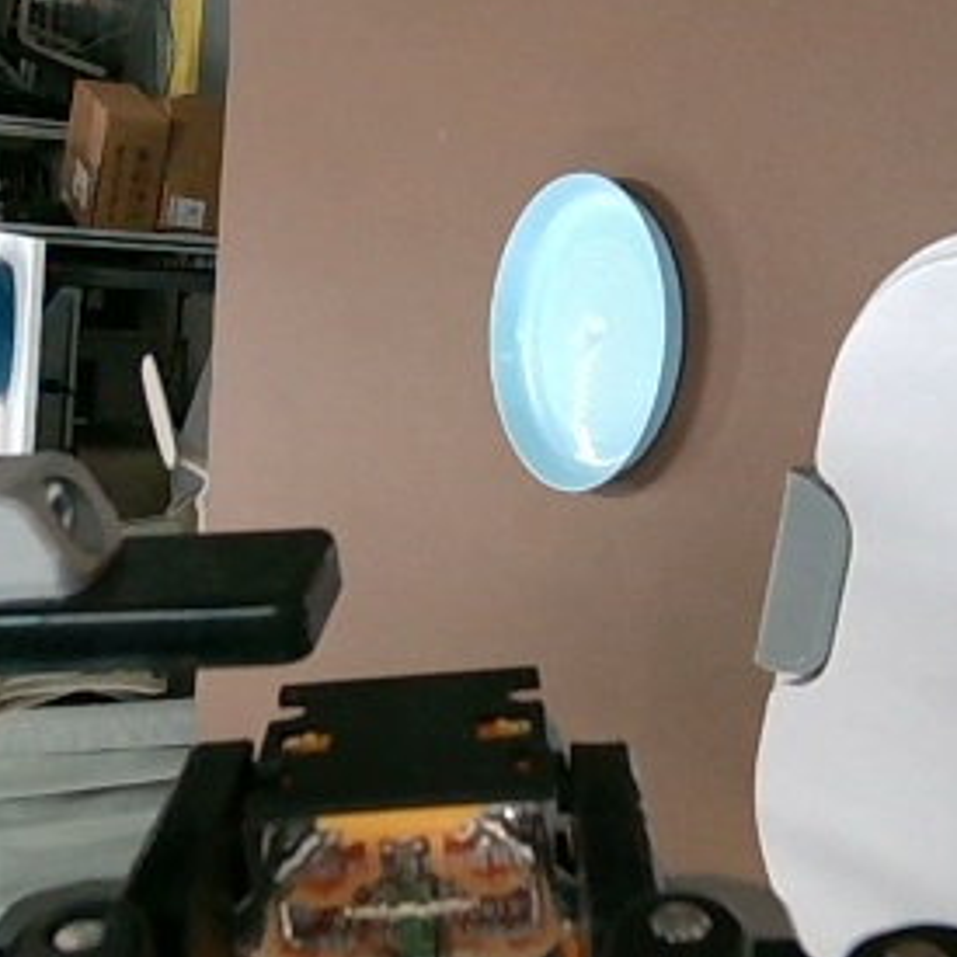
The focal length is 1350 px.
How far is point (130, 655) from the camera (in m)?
0.163
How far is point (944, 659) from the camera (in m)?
0.371
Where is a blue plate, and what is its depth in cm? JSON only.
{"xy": [586, 301], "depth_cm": 78.1}
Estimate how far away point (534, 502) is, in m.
0.844
